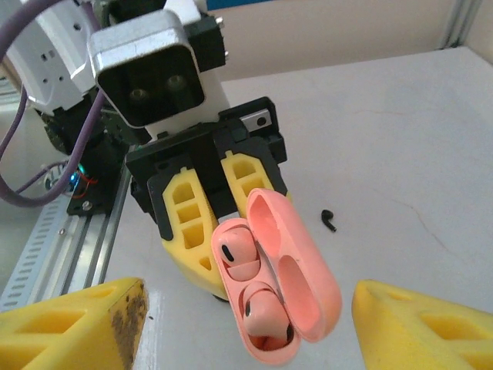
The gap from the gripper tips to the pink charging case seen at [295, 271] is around 2.3 centimeters.
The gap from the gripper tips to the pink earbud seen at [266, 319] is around 1.7 centimeters.
